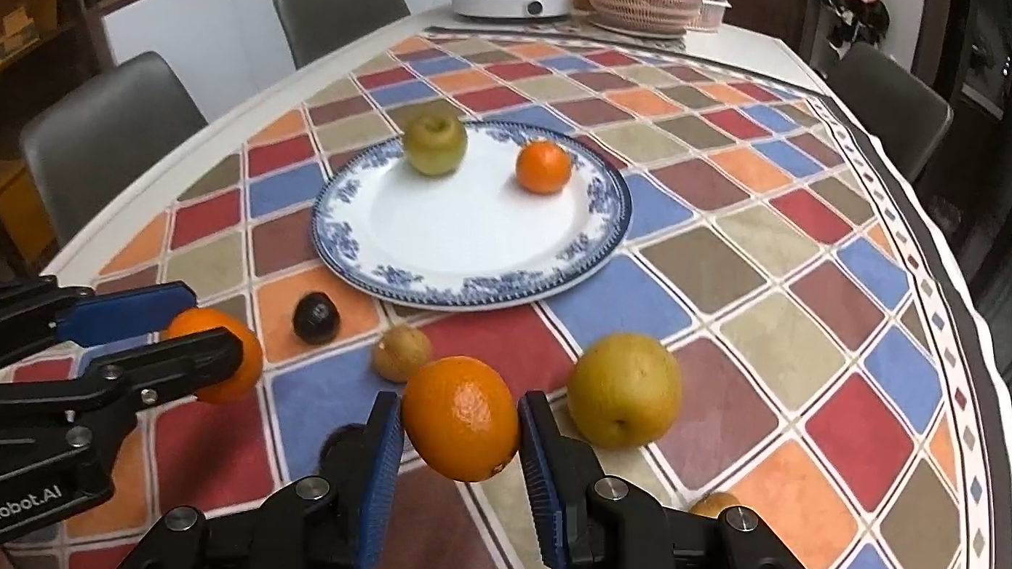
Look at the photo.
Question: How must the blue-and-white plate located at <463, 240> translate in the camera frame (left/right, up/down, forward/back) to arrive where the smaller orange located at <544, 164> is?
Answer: right: 0.055m, then up: 0.053m, then forward: 0.014m

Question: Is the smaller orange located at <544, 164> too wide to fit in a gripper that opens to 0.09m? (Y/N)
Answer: N

